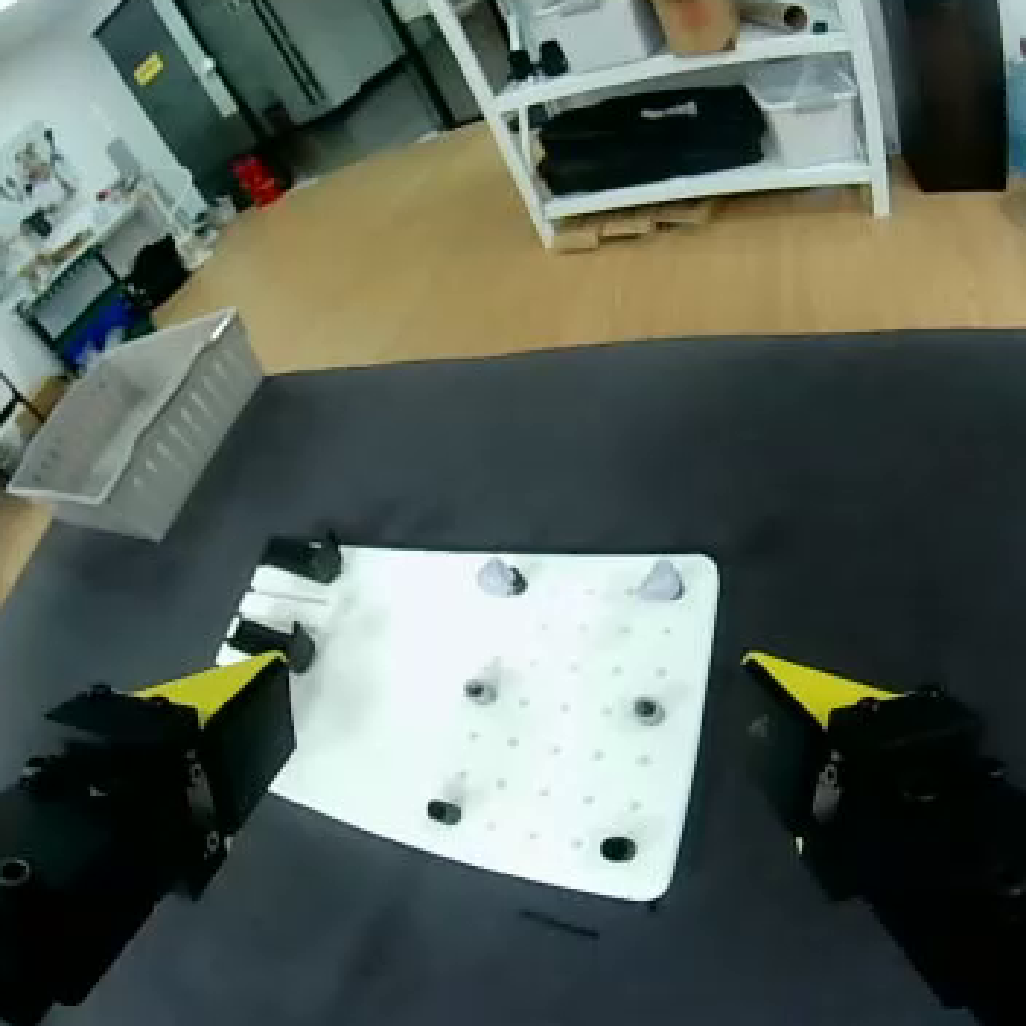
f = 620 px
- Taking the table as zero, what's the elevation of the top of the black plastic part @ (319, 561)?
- 33 mm
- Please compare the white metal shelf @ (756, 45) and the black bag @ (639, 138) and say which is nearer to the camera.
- The white metal shelf
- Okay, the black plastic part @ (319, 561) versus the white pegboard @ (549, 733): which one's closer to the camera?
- The white pegboard
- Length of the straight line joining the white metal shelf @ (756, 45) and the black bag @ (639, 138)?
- 532 mm
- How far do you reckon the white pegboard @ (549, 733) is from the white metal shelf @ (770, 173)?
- 1829 mm
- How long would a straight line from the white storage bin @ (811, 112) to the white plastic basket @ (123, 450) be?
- 1801 mm
